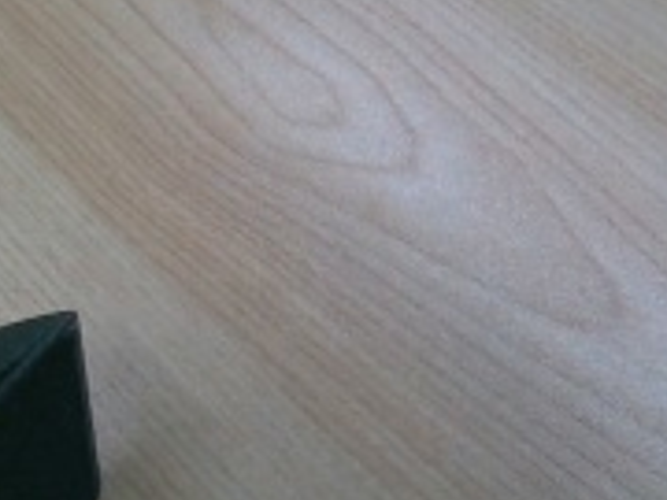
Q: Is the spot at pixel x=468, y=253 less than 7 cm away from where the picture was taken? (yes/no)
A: no
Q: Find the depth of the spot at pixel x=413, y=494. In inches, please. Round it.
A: 4 in
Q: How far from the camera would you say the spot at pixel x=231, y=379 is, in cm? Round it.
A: 10 cm
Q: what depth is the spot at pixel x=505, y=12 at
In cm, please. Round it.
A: 13 cm
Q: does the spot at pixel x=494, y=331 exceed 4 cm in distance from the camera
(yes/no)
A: yes
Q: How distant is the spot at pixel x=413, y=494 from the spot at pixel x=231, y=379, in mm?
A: 27 mm
